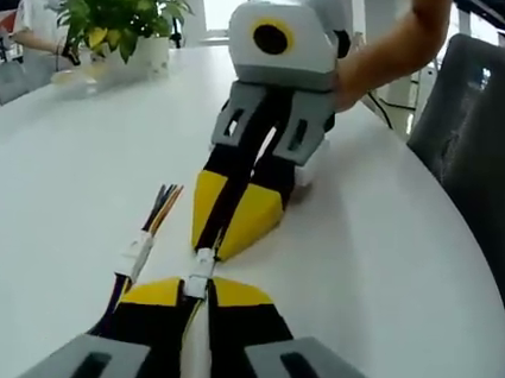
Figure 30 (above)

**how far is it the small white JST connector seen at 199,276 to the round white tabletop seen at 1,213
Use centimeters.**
21.0 centimeters

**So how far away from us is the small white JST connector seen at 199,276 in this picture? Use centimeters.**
12.7 centimeters

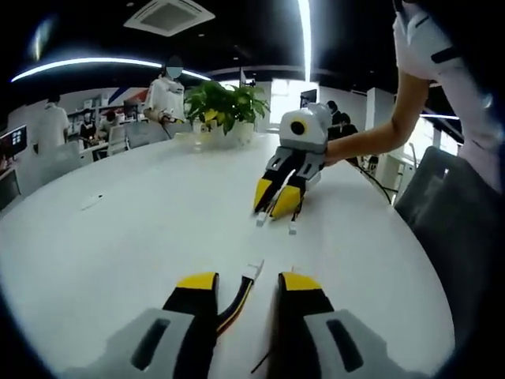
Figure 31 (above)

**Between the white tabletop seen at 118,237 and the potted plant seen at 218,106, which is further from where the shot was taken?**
the potted plant

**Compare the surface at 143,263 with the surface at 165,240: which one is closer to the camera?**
the surface at 143,263

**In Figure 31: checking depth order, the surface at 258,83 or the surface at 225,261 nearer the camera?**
the surface at 225,261

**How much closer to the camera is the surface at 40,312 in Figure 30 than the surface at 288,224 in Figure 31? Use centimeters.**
11.6 centimeters

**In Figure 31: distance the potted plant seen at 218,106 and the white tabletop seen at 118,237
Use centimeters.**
58.8 centimeters

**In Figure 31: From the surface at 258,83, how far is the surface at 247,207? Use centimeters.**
602.2 centimeters

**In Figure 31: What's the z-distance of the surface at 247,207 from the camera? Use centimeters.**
24.5 centimeters

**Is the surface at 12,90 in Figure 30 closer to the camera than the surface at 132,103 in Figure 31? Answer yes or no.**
yes

